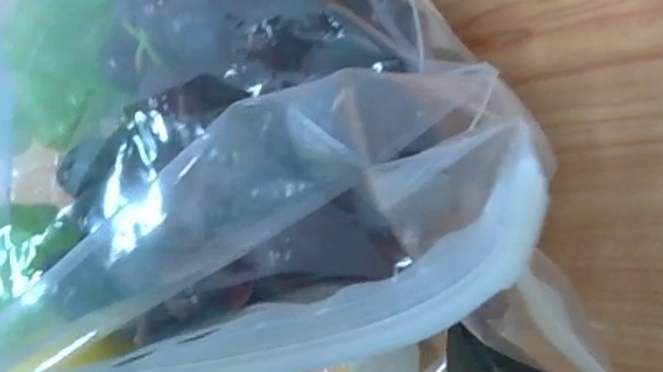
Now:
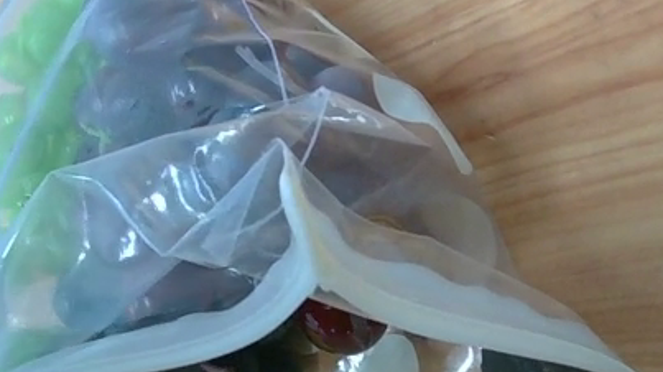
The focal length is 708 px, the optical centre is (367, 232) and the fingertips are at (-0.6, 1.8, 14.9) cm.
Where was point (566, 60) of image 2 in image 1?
[590, 25]
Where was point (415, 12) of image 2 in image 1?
out of view
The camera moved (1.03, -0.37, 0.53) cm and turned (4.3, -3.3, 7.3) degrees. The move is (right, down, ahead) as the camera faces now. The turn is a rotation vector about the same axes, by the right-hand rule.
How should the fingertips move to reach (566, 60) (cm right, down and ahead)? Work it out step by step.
Match in image 1: (590, 25)
Lens distortion: small
With the camera's turn undone = (590, 25) rotated by (-4.3, 3.3, -7.3) degrees = (606, 49)
Shift in x = 606 - 566 = 40 px
Pixels from centre = 606 - 367 = 239 px
Depth = (focal length * move right - pixels from centre * move ahead) / shift = (708 * 1.03 - 239 * 0.53) / 40 = (729.24 - 126.67) / 40 = 602.57 / 40 = 15.1 cm
Right of the camera = (x - centre x) * depth / focal length = (566 - 367) * 15.1 / 708 = 4.2 cm
Down from the camera = (y - centre y) * depth / focal length = (60 - 232) * 15.1 / 708 = -3.7 cm
Offset = (right, down, depth) - fingertips = (4.2, -3.7, 15.1) - (-0.6, 1.8, 14.9) = (4.8, -5.5, 0.2) cm
If I closed now, would that point be between the fingertips? no
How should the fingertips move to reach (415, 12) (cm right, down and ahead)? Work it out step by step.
Match in image 1: out of view, so can't triangulate
Depth ~ 18.5 cm
Right of the camera = (x - centre x) * depth / focal length = (415 - 367) * 18.5 / 708 = 1.3 cm
Down from the camera = (y - centre y) * depth / focal length = (12 - 232) * 18.5 / 708 = -5.7 cm
Offset = (right, down, depth) - fingertips = (1.3, -5.7, 18.5) - (-0.6, 1.8, 14.9) = (1.9, -7.5, 3.6) cm
If I closed now, would that point be between the fingertips? no
